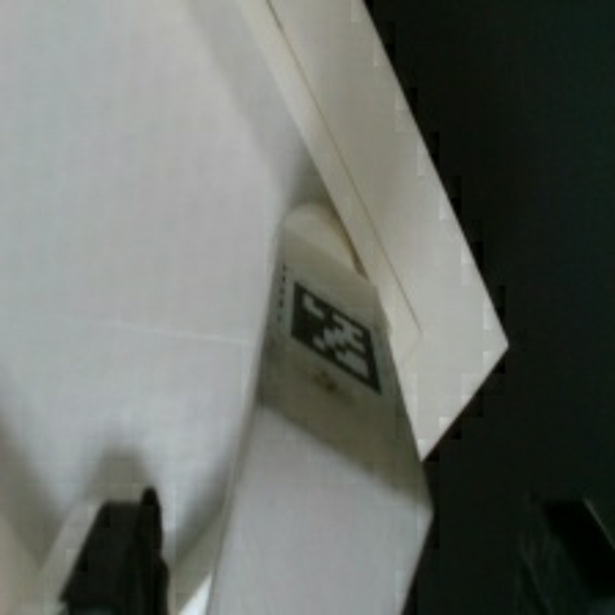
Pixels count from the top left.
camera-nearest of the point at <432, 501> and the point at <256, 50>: the point at <256, 50>
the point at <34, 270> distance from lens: 16 centimeters
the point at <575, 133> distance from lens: 16 centimeters
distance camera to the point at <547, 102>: 16 centimeters
